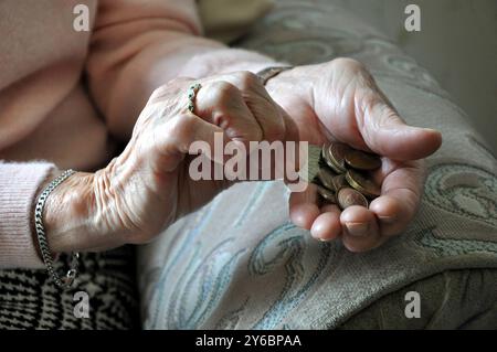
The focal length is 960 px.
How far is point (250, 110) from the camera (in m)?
0.535
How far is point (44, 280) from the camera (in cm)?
62.2
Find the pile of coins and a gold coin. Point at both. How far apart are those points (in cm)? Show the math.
Pile of coins: at (342, 174), depth ~ 56.8 cm
Gold coin: at (362, 183), depth ~ 56.0 cm
Gap across the image ~ 1.2 cm
Depth gap = 56.8 - 56.0 = 0.8 cm
Total distance = sqrt(gap across the image**2 + depth gap**2) = sqrt(1.2**2 + 0.8**2) = 1.4 cm
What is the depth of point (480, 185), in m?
0.585
